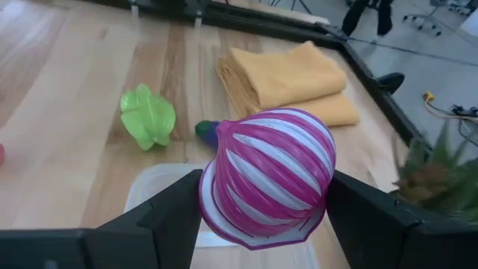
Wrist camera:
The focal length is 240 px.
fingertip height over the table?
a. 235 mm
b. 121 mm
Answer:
b.
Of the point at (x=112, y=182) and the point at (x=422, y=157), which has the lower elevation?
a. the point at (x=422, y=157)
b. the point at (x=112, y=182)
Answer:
b.
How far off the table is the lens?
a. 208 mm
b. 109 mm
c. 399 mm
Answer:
a.
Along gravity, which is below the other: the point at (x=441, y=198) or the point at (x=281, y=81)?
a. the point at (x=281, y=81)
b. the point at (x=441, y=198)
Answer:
a.
